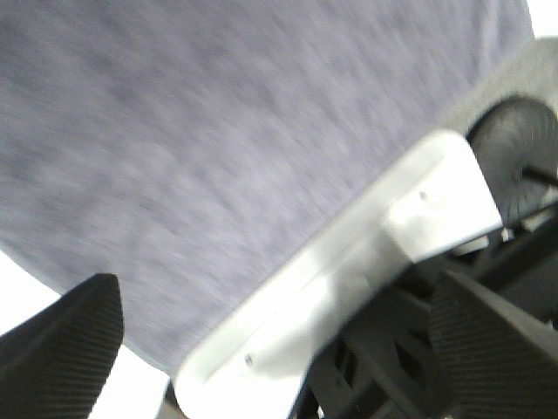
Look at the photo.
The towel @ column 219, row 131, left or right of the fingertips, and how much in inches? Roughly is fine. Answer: My estimate is 1 inch left.
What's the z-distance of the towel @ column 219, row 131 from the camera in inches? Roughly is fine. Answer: Maybe 9 inches.
